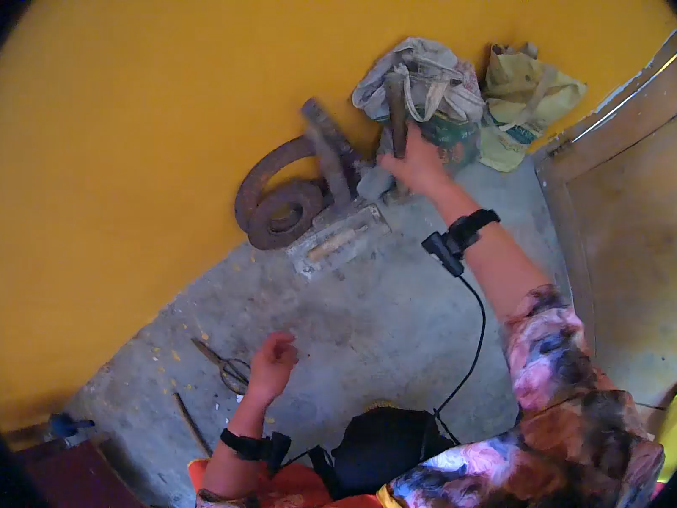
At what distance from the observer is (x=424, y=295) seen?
0.583 metres

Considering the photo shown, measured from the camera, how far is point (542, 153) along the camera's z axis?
537 mm

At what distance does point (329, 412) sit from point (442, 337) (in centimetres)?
33.3

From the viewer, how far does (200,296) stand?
577 millimetres

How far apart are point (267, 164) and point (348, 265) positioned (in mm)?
305

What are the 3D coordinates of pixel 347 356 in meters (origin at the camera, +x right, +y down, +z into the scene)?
(0.019, 0.237, 0.573)

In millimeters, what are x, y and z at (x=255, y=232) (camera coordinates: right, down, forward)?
(-159, -40, 483)

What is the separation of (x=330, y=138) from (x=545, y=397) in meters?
0.381

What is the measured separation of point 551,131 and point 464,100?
1.506ft

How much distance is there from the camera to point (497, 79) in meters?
0.418

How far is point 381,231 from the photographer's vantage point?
0.603 meters

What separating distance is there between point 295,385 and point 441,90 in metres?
0.653

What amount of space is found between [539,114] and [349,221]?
0.497m

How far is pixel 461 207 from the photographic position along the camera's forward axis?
1.023ft

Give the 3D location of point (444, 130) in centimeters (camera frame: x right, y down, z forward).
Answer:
(16.9, -19.8, 35.8)

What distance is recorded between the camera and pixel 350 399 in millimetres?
563

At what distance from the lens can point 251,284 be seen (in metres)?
0.575

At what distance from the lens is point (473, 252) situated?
291 millimetres
